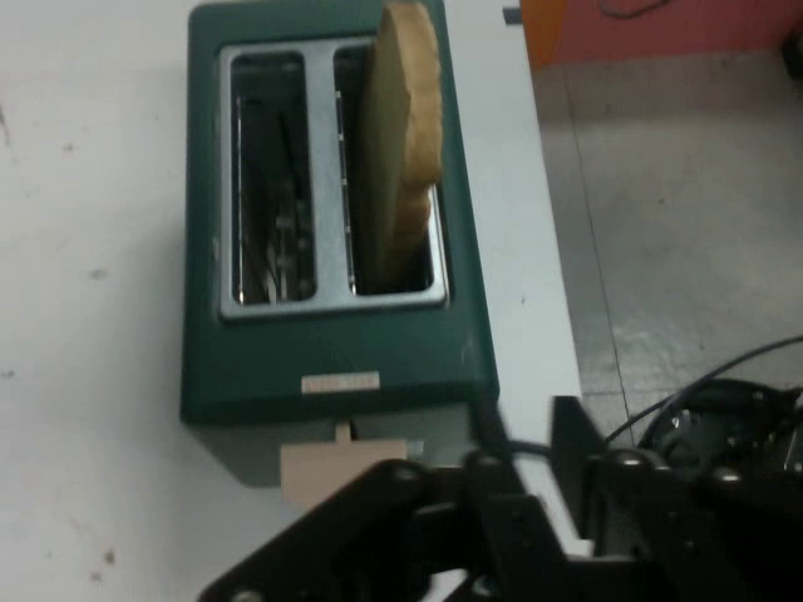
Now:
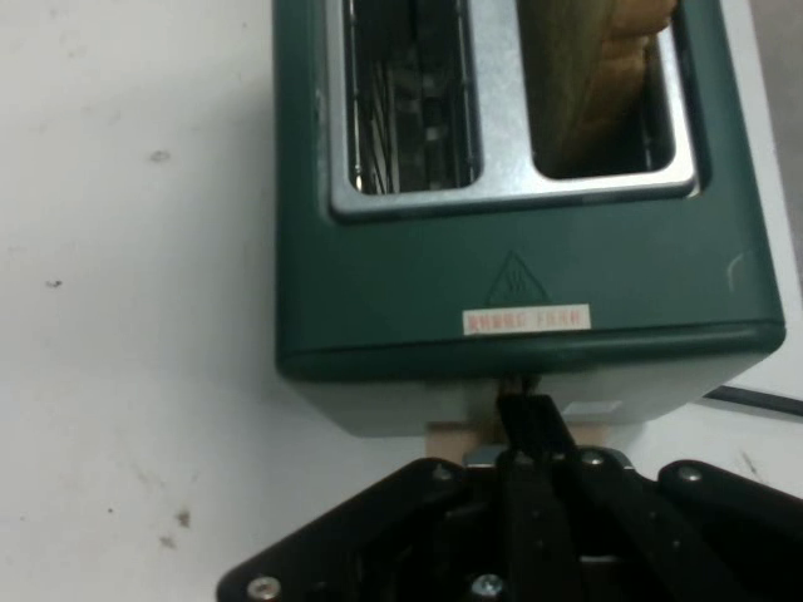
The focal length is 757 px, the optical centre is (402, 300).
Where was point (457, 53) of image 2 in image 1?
[307, 215]
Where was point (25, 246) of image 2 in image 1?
out of view
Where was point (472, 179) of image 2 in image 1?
[311, 295]
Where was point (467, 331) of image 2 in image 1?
[303, 390]
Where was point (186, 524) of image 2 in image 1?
[112, 563]
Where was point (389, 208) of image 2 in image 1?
[256, 315]
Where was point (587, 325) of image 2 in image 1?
[377, 384]
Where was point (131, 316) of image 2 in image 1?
[71, 399]
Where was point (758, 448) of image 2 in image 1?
[550, 488]
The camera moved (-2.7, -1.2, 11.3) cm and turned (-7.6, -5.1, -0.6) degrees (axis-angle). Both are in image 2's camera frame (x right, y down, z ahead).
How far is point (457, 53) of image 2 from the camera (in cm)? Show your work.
In image 1: (307, 215)
Lens distortion: small
Without the rotation = (307, 215) rotated by (7.6, 5.1, 0.6) degrees = (375, 111)
Parallax in x = 375 - 457 = -82 px
Pixels from centre = 375 - 402 = -27 px
Depth = (focal length · move right - pixels from centre · move ahead) / parallax = (757 · (-2.7) - (-27) · 11.3) / (-82) = (-2043.9 - (-305.1)) / (-82) = -1738.8 / (-82) = 21.2 cm
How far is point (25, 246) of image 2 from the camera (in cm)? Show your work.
In image 1: out of view, so can't triangulate
Depth by eye ≈ 37.6 cm
